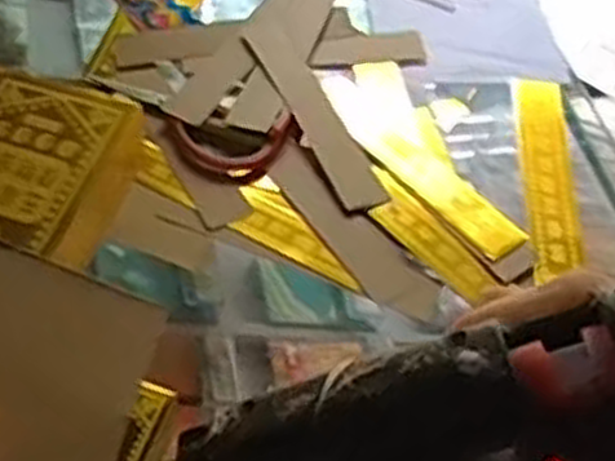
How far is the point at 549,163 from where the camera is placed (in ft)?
2.480

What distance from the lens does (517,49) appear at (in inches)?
32.48

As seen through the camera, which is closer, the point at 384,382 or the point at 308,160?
the point at 384,382

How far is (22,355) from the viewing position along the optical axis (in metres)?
0.234

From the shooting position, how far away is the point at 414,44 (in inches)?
32.17

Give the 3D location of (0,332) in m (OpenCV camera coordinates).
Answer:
(-0.073, 0.025, 0.236)

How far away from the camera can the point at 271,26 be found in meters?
0.803

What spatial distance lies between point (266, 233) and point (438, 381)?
50.3 cm

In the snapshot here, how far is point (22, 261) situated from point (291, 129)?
0.497 meters

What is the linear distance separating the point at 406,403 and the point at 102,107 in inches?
9.45

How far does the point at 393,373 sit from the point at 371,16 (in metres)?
0.712

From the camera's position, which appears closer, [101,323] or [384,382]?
[384,382]

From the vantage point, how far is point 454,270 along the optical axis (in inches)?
26.93

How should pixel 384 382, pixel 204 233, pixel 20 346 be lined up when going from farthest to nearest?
pixel 204 233 > pixel 20 346 > pixel 384 382

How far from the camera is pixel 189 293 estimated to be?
29.85 inches

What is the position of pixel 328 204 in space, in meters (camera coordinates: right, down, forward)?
(0.014, -0.019, 0.707)

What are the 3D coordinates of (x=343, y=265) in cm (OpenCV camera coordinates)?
(2.3, 2.3, 67.8)

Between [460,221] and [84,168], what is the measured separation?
1.281ft

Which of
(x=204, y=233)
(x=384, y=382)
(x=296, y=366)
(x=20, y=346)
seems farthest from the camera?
(x=296, y=366)

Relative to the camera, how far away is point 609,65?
2087 mm

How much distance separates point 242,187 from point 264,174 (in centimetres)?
1.9

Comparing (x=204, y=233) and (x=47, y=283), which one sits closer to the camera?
(x=47, y=283)

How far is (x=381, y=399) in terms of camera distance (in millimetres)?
193
